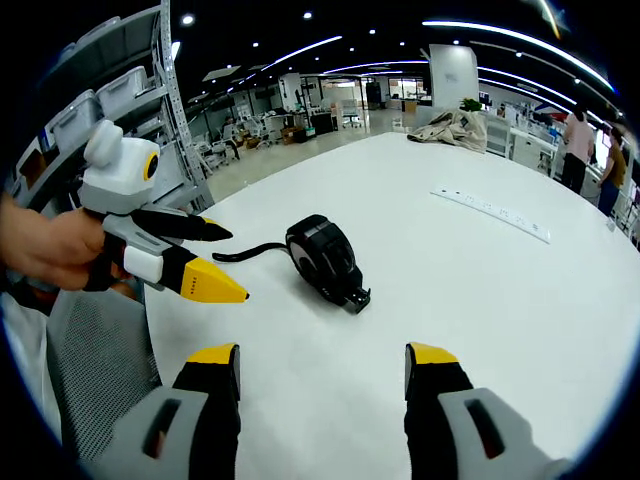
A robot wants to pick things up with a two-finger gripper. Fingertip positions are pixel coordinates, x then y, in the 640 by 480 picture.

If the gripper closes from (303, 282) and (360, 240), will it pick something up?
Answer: Yes

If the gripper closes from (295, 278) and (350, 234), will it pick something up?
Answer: Yes

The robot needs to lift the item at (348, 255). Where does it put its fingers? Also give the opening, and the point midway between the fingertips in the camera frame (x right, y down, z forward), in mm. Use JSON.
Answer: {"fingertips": [[294, 275], [345, 232]], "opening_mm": 82, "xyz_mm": [-2, 5, 230]}

